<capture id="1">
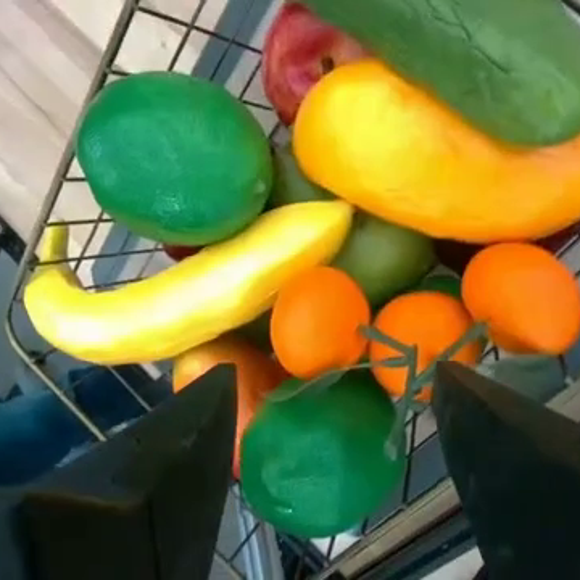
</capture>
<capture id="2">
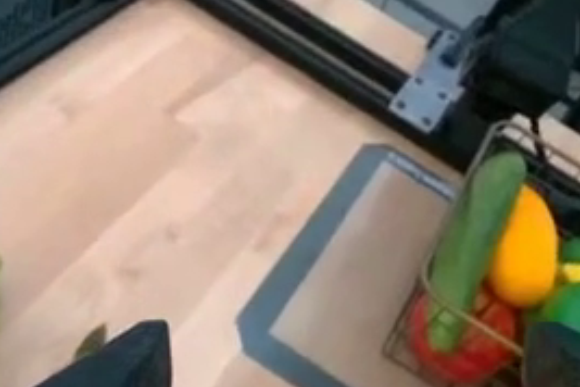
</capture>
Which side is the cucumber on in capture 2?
Right.

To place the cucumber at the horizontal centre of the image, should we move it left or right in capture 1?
Left.

